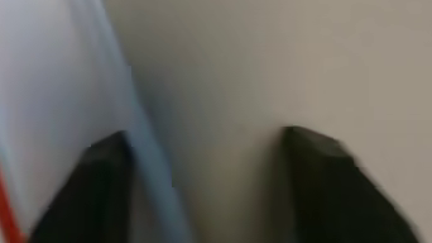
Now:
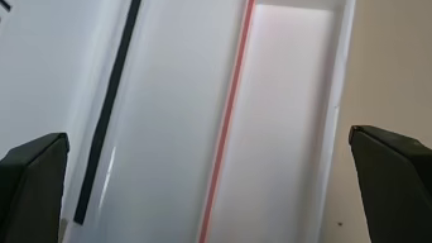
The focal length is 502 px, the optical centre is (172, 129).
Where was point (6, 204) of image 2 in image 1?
on the gripper
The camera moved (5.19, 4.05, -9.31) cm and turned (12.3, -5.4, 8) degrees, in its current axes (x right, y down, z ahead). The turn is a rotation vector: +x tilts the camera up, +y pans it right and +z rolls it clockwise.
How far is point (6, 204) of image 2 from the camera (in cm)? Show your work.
Match in image 1: it moves with the camera, so can't triangulate
Estimated depth ≈ 9.0 cm
